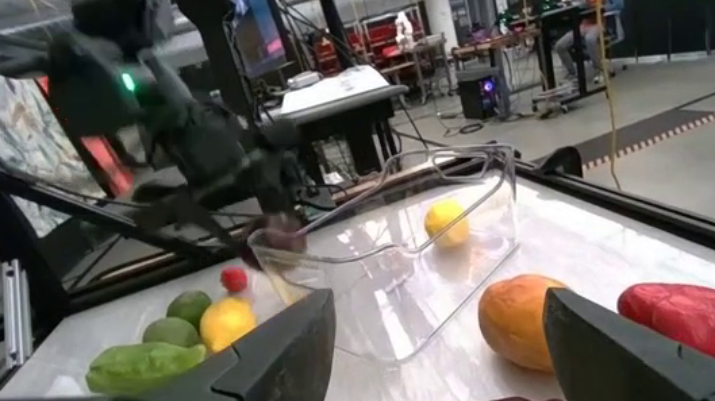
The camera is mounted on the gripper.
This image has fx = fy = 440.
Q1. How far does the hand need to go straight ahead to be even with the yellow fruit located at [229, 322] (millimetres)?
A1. 272

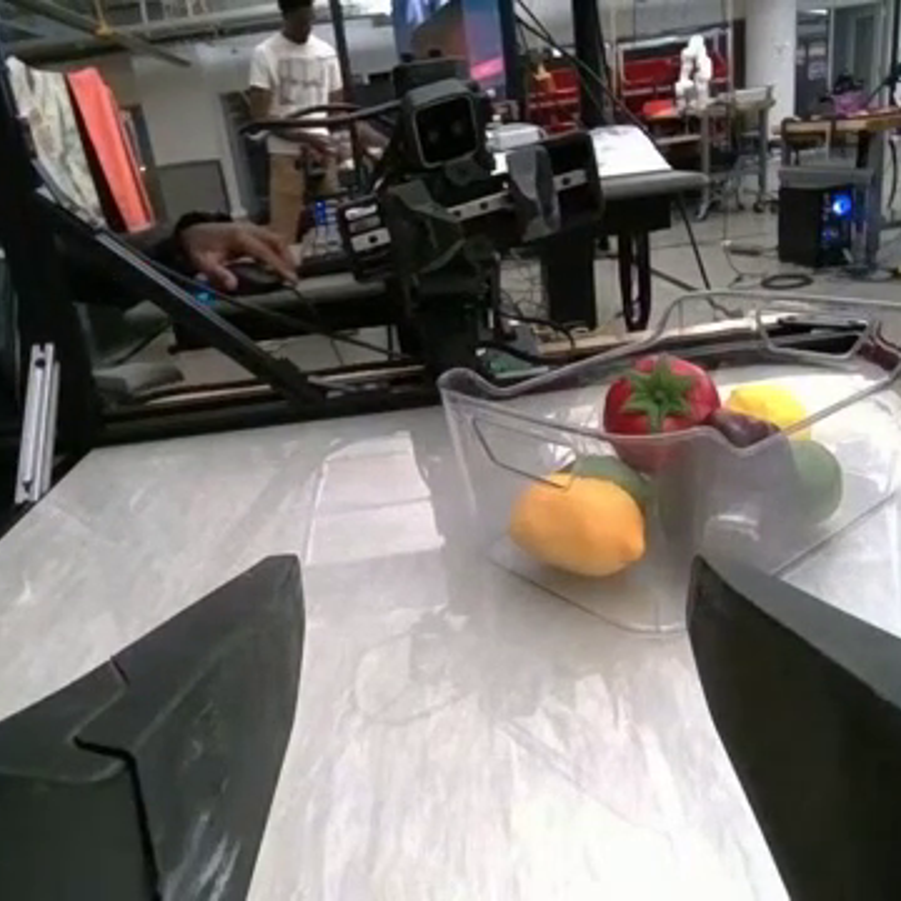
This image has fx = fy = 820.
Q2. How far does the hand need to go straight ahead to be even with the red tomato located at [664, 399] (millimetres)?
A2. 304

